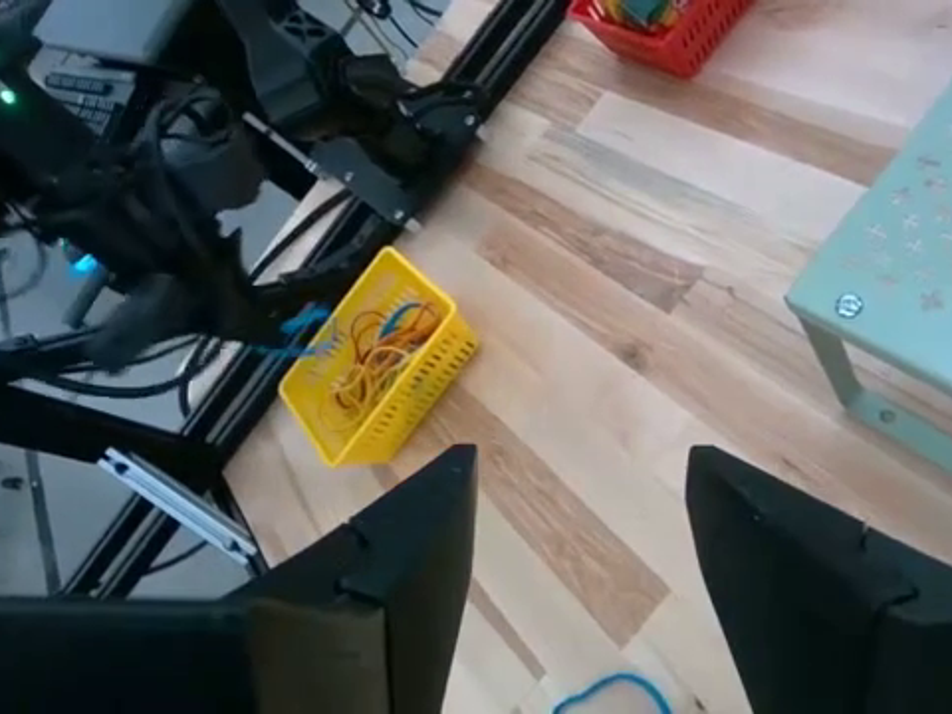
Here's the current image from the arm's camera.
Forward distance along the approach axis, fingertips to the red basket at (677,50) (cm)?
It's 42.0 cm.
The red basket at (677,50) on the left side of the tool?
No
